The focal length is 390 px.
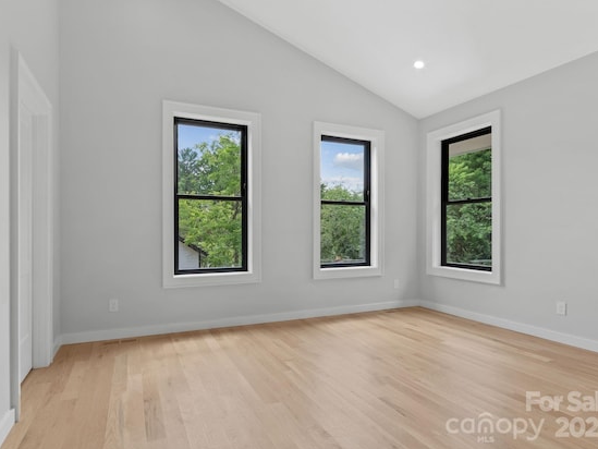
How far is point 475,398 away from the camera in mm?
2418

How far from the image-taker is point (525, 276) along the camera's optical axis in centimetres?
390

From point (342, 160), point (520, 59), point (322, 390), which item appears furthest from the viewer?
point (342, 160)

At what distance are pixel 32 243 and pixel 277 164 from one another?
2444 mm

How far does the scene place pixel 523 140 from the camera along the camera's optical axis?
3.92 m

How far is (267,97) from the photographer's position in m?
4.33

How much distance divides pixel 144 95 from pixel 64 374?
8.30 feet

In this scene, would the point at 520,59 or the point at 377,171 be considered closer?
the point at 520,59

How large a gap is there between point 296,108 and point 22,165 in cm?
278

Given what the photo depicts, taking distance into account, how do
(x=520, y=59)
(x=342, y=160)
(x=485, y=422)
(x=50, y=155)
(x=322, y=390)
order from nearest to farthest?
(x=485, y=422)
(x=322, y=390)
(x=50, y=155)
(x=520, y=59)
(x=342, y=160)

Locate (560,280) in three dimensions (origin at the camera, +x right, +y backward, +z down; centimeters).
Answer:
(237, -361, 51)

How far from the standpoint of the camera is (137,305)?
146 inches

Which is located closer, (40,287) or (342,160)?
(40,287)

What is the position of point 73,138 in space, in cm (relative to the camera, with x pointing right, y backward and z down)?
(-204, -348, -77)

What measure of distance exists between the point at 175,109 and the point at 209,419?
9.54 ft

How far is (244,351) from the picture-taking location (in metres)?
3.30

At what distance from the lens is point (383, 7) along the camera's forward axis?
11.8 ft

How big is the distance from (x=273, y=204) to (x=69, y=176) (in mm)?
2001

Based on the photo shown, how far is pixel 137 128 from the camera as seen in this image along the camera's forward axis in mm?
3715

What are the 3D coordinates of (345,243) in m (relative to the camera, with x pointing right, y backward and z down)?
(0.59, -4.93, 0.24)

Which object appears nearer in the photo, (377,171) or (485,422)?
(485,422)

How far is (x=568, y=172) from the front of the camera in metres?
3.56

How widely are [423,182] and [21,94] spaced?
172 inches
